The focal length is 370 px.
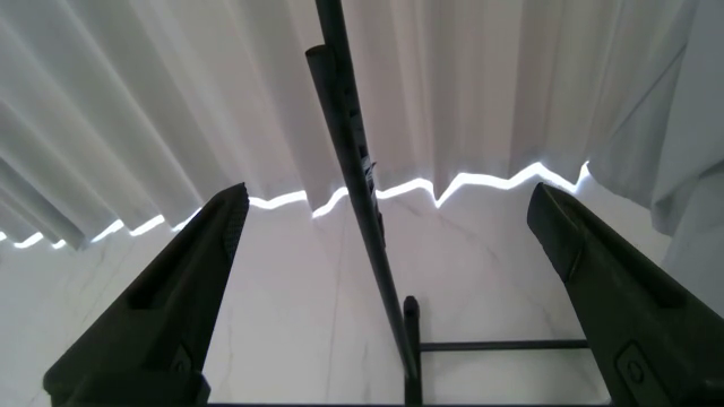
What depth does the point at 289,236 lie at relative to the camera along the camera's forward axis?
1.18 meters

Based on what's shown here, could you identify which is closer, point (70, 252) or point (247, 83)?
point (247, 83)

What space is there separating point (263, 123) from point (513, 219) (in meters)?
0.78

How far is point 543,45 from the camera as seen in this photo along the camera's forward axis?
906 millimetres

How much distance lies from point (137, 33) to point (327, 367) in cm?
95.0

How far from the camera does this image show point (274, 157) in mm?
1168

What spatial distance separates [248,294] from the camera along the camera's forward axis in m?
1.05

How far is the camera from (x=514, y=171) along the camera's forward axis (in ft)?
3.78

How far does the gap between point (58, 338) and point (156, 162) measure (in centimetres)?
58.0

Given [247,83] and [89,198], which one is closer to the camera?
[247,83]

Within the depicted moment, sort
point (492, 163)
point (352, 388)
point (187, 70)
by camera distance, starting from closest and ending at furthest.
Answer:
point (352, 388)
point (187, 70)
point (492, 163)

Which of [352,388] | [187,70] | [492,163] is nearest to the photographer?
[352,388]

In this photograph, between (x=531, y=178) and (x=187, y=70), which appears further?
(x=531, y=178)

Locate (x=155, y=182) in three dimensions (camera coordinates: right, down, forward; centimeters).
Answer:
(-66.4, -7.5, 120.1)

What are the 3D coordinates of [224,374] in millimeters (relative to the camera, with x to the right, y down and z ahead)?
(-327, 414, 895)

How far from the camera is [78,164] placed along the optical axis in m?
1.16

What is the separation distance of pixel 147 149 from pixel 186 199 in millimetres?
211

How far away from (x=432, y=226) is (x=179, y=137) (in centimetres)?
81.1

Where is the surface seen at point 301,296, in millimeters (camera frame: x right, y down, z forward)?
(-157, 252, 1016)

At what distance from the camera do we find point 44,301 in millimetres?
1165

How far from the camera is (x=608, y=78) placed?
0.95 m

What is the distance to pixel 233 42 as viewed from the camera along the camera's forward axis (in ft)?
3.00

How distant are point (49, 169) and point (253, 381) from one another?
0.95 metres
